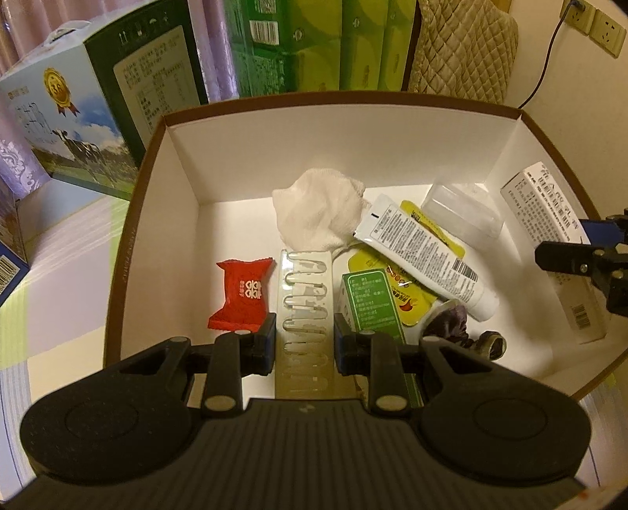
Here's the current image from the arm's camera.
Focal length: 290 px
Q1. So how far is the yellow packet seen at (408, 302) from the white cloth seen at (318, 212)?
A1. 10.7 centimetres

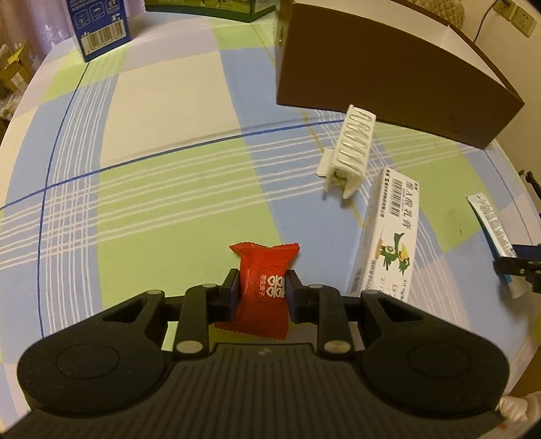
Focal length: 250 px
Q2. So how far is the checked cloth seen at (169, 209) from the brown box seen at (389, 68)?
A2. 24.8 centimetres

